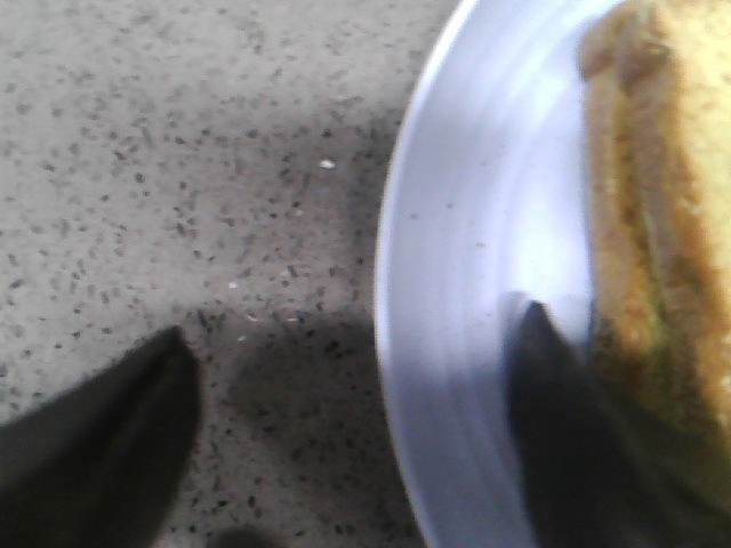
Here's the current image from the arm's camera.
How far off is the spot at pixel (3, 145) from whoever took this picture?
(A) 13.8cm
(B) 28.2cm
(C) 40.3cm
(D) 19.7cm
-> (A) 13.8cm
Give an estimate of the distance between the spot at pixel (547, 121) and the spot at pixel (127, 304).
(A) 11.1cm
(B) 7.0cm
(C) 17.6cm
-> (A) 11.1cm
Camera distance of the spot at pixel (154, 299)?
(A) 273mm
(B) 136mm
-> (B) 136mm
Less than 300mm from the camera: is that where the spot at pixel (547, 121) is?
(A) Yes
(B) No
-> (A) Yes
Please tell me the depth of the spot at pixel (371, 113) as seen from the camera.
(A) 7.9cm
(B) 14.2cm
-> (B) 14.2cm
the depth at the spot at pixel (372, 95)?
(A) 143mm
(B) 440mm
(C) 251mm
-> (A) 143mm
